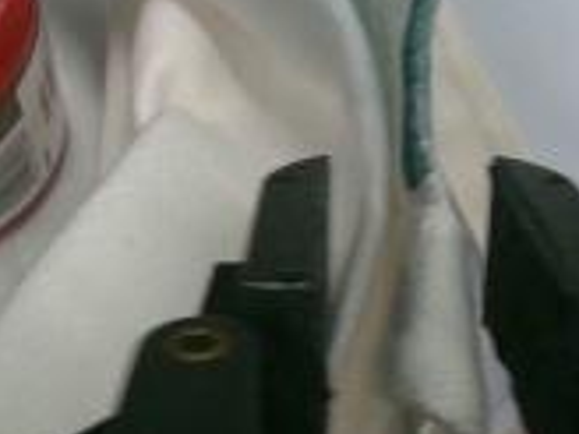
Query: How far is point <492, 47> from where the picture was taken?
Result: 22.6 centimeters
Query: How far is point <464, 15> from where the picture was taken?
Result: 22.8 centimeters
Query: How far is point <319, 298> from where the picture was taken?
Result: 7.7 centimeters
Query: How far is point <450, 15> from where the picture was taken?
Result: 22.0 centimeters
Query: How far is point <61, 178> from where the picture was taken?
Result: 19.1 centimeters
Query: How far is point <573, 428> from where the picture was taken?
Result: 7.6 centimeters
